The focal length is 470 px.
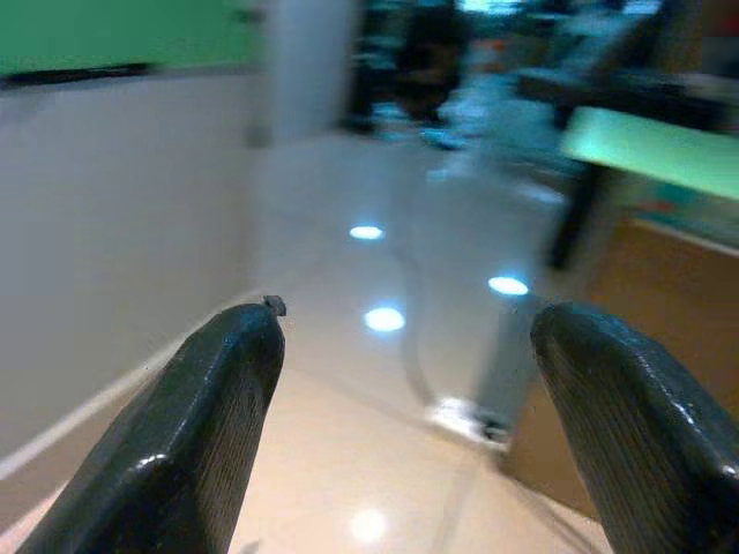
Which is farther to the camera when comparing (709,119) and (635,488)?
(709,119)

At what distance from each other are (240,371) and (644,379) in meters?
0.06

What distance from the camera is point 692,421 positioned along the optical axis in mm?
61

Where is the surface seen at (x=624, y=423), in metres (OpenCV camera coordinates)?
(0.037, 0.022, 0.070)

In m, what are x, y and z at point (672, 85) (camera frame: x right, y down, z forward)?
(0.634, -0.403, 0.989)

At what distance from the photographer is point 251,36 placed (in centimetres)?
80.8

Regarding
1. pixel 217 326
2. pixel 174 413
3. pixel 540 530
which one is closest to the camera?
pixel 174 413

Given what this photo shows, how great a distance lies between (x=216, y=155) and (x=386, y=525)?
699 millimetres

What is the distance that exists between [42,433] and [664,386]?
0.85 meters

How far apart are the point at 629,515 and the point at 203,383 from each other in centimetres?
6.5

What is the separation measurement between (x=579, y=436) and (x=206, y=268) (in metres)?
0.86

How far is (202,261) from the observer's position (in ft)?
2.82

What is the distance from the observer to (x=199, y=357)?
7.3 centimetres

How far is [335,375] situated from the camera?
1.03 m

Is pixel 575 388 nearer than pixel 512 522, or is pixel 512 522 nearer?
pixel 575 388

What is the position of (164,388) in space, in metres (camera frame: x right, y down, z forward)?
(-0.030, 0.016, 0.066)

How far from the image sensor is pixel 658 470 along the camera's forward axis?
63mm

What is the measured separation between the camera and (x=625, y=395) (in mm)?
70

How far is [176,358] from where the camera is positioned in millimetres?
74

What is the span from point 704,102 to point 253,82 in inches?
35.24

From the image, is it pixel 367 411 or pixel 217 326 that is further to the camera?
pixel 367 411

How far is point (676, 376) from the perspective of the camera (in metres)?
0.07

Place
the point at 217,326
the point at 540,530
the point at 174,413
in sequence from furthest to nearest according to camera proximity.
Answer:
the point at 540,530 → the point at 217,326 → the point at 174,413
